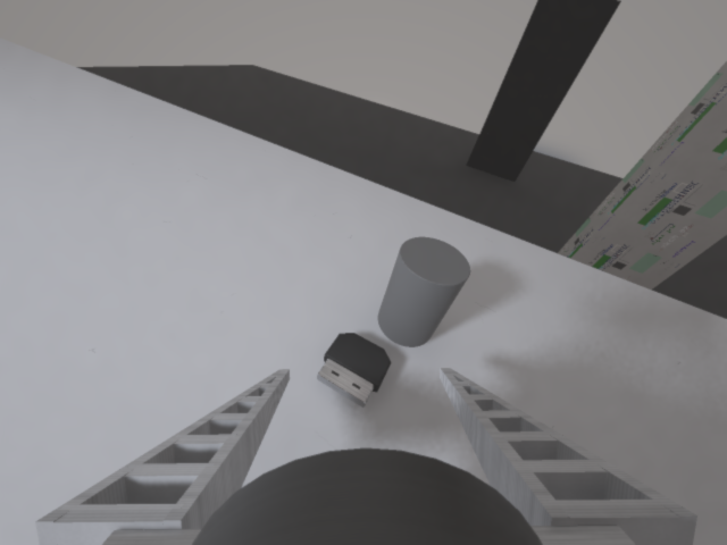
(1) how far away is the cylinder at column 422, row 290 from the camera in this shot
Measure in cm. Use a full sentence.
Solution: The camera sees the cylinder at column 422, row 290 at a depth of 13.5 centimeters.
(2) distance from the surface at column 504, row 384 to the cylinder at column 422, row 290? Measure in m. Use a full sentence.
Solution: The real-world distance between the surface at column 504, row 384 and the cylinder at column 422, row 290 is approximately 0.088 meters.
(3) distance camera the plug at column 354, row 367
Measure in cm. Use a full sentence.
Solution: Looking through the camera, the plug at column 354, row 367 is about 14.4 centimeters away.
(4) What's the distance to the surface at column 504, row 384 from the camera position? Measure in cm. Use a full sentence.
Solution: From the lens, the surface at column 504, row 384 is about 16.3 centimeters away.
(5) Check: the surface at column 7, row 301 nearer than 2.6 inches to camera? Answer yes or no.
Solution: no
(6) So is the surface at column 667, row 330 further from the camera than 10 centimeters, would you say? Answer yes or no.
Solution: yes
